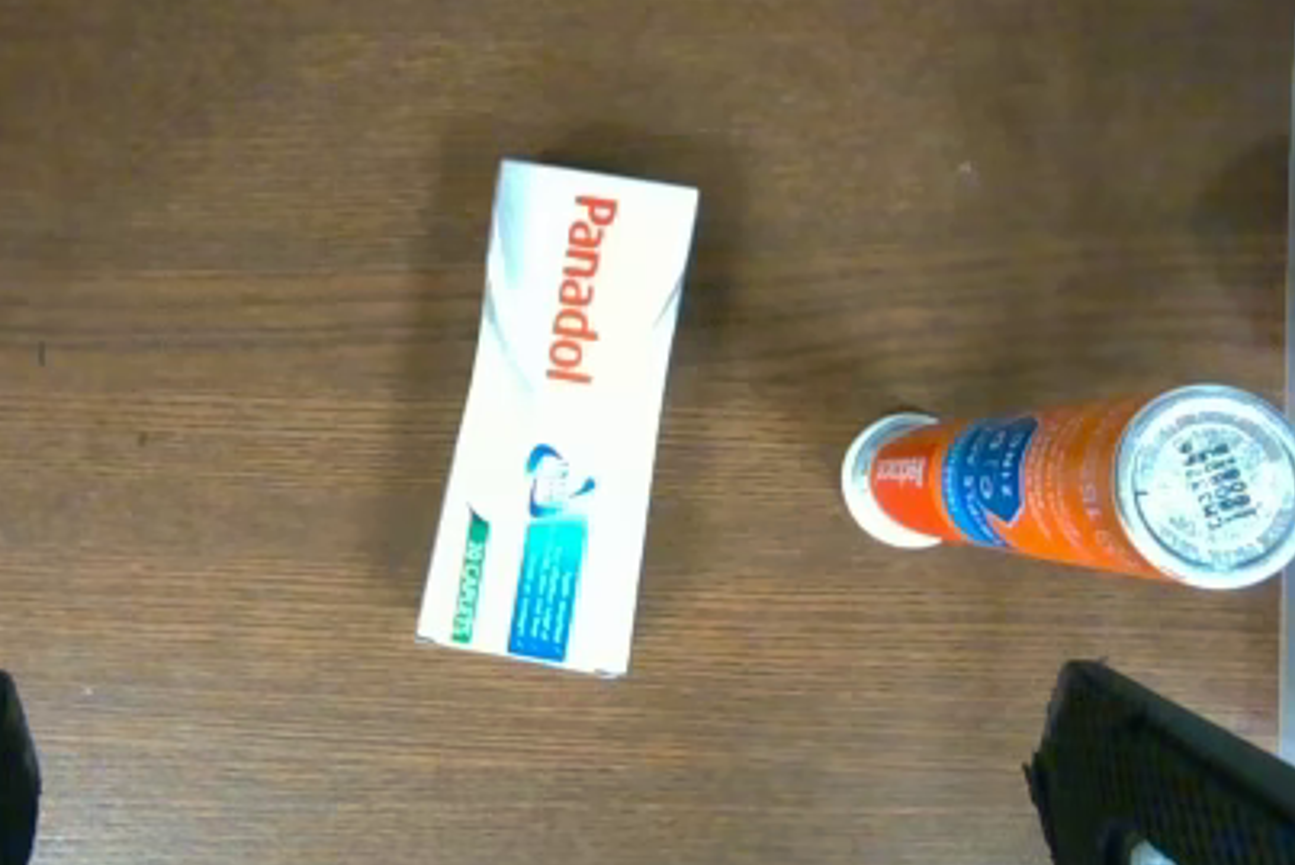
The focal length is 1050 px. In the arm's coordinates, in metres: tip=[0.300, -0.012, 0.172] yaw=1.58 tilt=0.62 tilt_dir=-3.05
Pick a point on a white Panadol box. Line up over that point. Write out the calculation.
White Panadol box: pixel (547, 503)
Where the gripper would land: (580, 600)
Error right in the image ≈ -0.008 m
Error up in the image ≈ 0.023 m
Image right, in the arm's axes = (cos(yaw), sin(yaw)) = (cos(1.58), sin(1.58)) = (-0.009, 1.000)
Image up, in the arm's axes = (-sin(yaw), cos(yaw)) = (-1.000, -0.009)
Move = error right · image right + error up · image up = -0.008 · (-0.009, 1.000) + 0.023 · (-1.000, -0.009) = (-0.023, -0.008) m
New position = tip + move = (0.300, -0.012) + (-0.023, -0.008) = (0.277, -0.020) m
Distance to move = √((-0.023)² + (-0.008)²) = 0.024 m
Lined up before the move (within 0.02 m)? 0.024 ≥ 0.02, so no
